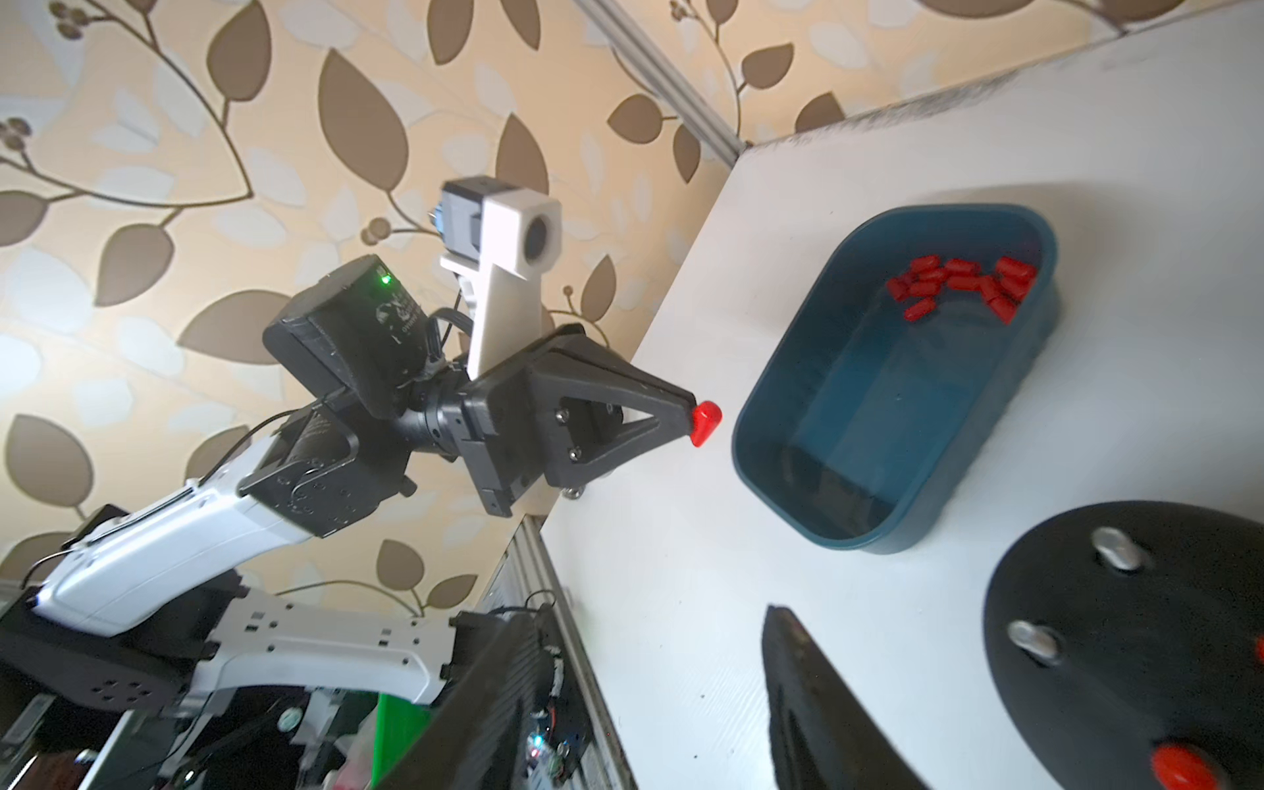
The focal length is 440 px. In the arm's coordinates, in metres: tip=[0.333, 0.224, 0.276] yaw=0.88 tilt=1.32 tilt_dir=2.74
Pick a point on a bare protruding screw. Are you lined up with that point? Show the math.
Bare protruding screw: at (1121, 552)
Spot straight below the gripper: (1041, 741)
Error right in the picture ≈ 0.075 m
Error up in the picture ≈ 0.037 m
Picture right, in the arm's axes = (cos(yaw), sin(yaw)) = (cos(0.88), sin(0.88)) = (0.637, 0.771)
Picture up, in the arm's axes = (-sin(yaw), cos(yaw)) = (-0.771, 0.637)
Move = error right × picture right + error up × picture up = 0.075 × (0.637, 0.771) + 0.037 × (-0.771, 0.637) = (0.019, 0.081) m
Goal = tip + move = (0.333, 0.224) + (0.019, 0.081) = (0.352, 0.305) m
Distance to move = √(0.019² + 0.081²) = 0.083 m
Lined up (within 0.02 m)? 0.083 ≥ 0.02, so no
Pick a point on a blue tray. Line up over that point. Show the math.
Blue tray: at (875, 404)
Spot straight below the gripper: (1041, 741)
Error right in the picture ≈ -0.011 m
Error up in the picture ≈ 0.216 m
Picture right, in the arm's axes = (cos(yaw), sin(yaw)) = (cos(0.88), sin(0.88)) = (0.637, 0.771)
Picture up, in the arm's axes = (-sin(yaw), cos(yaw)) = (-0.771, 0.637)
Move = error right × picture right + error up × picture up = -0.011 × (0.637, 0.771) + 0.216 × (-0.771, 0.637) = (-0.174, 0.129) m
Goal = tip + move = (0.333, 0.224) + (-0.174, 0.129) = (0.159, 0.353) m
Distance to move = √((-0.174)² + 0.129²) = 0.217 m
Lined up before the move (within 0.02 m)? 0.217 ≥ 0.02, so no
